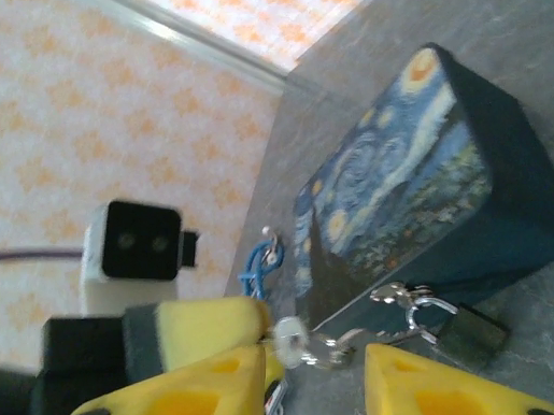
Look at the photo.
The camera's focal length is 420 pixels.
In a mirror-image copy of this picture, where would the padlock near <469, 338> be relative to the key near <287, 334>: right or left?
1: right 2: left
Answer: 2
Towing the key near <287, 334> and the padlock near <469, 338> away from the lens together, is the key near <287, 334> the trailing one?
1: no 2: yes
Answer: 2
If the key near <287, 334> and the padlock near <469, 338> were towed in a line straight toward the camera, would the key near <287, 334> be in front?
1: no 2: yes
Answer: 2
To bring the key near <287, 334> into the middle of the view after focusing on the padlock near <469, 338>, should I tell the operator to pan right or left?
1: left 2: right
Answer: 1
